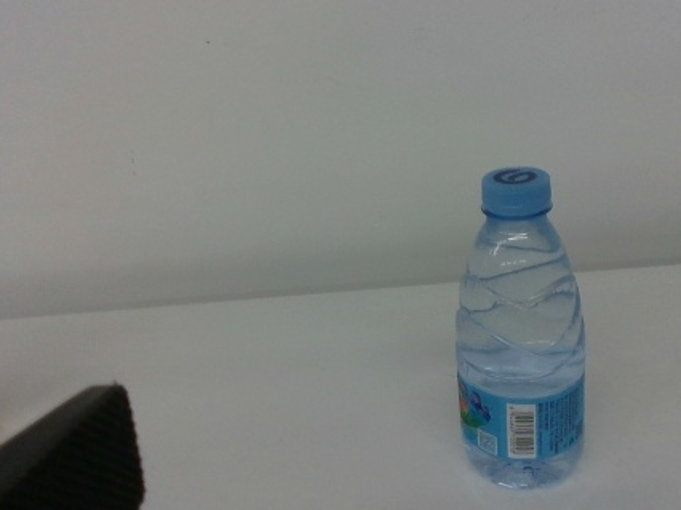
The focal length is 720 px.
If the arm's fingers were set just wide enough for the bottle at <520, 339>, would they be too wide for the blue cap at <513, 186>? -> yes
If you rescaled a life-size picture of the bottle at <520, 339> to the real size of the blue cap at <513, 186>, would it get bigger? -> no
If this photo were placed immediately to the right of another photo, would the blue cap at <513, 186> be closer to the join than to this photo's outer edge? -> no
